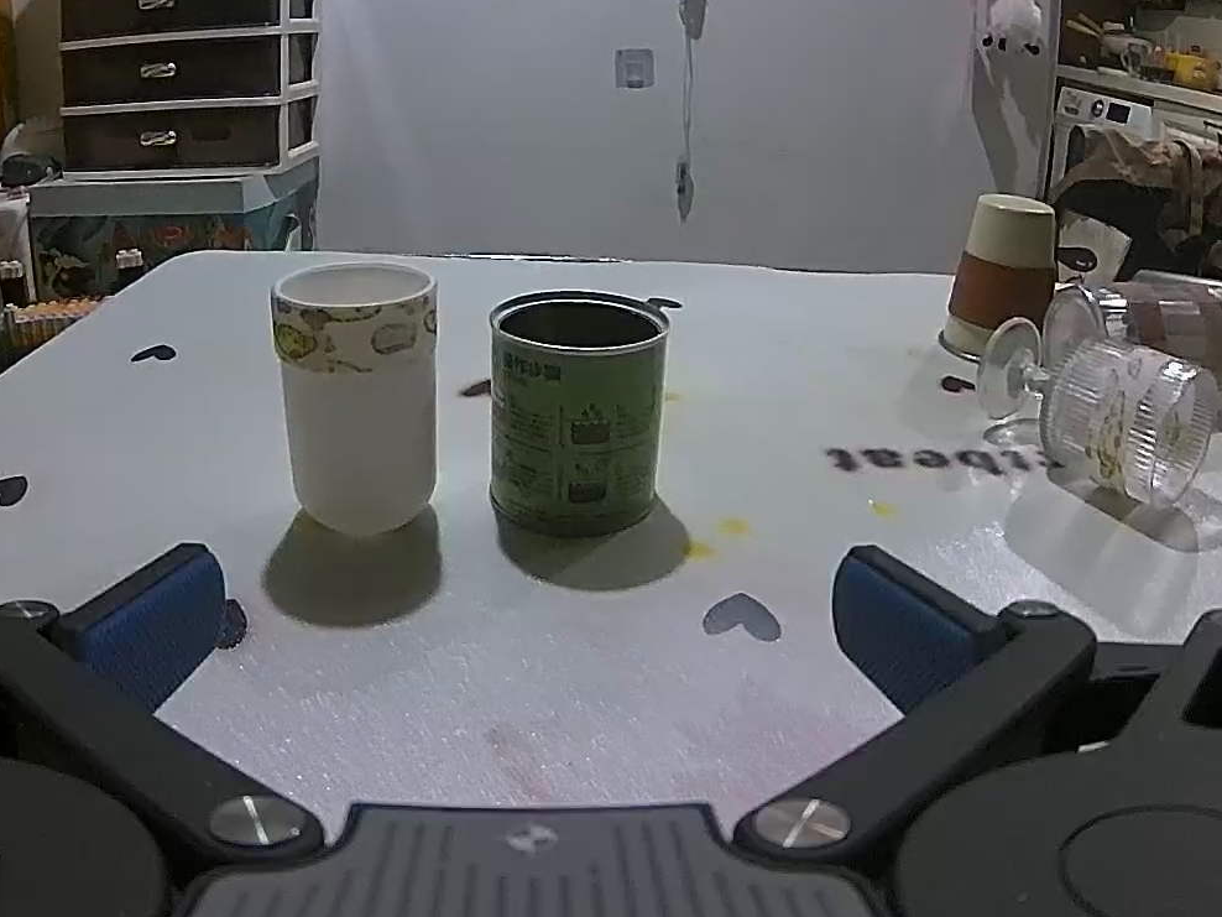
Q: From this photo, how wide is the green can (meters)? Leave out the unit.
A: 0.068
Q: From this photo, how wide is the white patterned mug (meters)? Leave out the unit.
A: 0.060
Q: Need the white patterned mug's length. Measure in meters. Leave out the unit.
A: 0.110
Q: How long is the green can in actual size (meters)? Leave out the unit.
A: 0.107
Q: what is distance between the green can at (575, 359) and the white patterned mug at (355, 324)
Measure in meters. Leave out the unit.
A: 0.084
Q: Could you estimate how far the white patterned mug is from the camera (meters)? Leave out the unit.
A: 0.329
